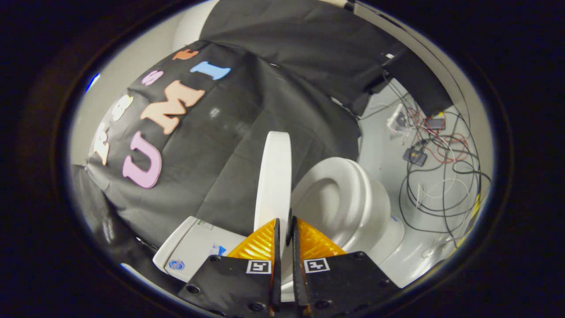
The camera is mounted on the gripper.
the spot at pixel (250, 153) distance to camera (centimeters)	65
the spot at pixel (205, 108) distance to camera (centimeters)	59
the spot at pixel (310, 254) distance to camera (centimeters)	8
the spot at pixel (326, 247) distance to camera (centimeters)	9
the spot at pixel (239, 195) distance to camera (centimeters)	61
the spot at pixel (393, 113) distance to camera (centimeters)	48
